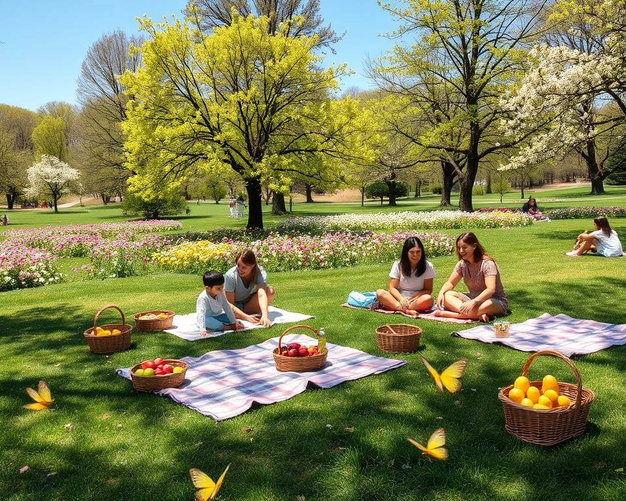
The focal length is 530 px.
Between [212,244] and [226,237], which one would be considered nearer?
[212,244]

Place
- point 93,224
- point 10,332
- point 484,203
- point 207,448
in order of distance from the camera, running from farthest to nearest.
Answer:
1. point 484,203
2. point 93,224
3. point 10,332
4. point 207,448

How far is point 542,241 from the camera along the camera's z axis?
14953 millimetres

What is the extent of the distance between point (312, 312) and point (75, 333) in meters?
3.18

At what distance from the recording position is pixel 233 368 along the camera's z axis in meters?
5.20

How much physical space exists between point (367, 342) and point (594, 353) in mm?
2293

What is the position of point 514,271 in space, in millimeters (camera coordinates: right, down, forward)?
(3972, 406, 10523)

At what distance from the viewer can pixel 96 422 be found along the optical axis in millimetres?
4109

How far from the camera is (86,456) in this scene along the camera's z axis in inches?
141

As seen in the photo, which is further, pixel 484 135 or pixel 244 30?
pixel 484 135

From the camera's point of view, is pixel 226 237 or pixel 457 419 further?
pixel 226 237

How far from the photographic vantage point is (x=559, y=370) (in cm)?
488

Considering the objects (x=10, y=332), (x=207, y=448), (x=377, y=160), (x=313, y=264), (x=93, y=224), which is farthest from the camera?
(x=377, y=160)

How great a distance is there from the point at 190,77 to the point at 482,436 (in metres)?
16.5

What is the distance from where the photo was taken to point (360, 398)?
4.39 meters

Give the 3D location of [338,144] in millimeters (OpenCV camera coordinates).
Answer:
(842, -3554, 17875)

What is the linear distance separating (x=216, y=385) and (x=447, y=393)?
6.56 ft

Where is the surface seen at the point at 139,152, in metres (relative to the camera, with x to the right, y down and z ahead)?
(-5.59, -3.17, 17.20)

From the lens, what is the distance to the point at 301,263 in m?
12.2

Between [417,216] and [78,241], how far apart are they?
12.7 m

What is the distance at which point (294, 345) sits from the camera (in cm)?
516

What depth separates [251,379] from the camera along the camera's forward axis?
487cm

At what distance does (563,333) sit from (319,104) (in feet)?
46.2
